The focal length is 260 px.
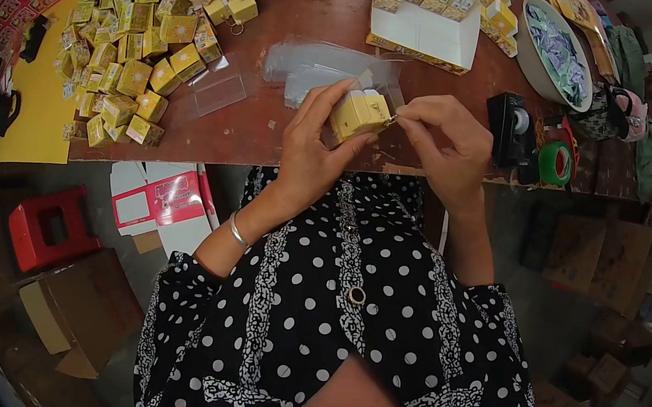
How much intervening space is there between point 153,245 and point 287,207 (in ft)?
2.793

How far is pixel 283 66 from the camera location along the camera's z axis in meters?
0.375

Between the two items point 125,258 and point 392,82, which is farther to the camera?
point 125,258

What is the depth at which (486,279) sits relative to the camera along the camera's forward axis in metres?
0.320

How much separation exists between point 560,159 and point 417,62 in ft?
1.434

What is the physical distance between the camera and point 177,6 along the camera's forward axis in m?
0.272

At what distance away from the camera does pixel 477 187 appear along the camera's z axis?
224 millimetres

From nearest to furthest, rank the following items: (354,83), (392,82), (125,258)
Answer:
1. (354,83)
2. (392,82)
3. (125,258)

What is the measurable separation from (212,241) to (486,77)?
1.983 feet

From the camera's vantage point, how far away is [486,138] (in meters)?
0.184

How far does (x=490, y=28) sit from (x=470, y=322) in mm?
592

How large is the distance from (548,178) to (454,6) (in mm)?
453

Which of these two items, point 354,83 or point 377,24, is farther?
point 377,24

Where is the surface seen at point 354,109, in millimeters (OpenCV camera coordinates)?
(29, -96, 249)

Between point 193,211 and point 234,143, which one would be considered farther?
point 193,211

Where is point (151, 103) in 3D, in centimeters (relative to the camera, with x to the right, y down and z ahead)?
(-29.0, -16.0, 32.6)

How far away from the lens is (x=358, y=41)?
1.262 ft

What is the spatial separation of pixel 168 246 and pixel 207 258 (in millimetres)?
642

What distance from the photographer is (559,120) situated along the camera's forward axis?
1.279 feet

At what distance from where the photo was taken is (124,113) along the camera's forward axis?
0.298m

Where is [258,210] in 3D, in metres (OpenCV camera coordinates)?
(-0.080, 0.008, 0.297)

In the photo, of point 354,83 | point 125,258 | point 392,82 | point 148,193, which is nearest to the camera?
point 354,83

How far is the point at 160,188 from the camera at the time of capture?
2.510 feet
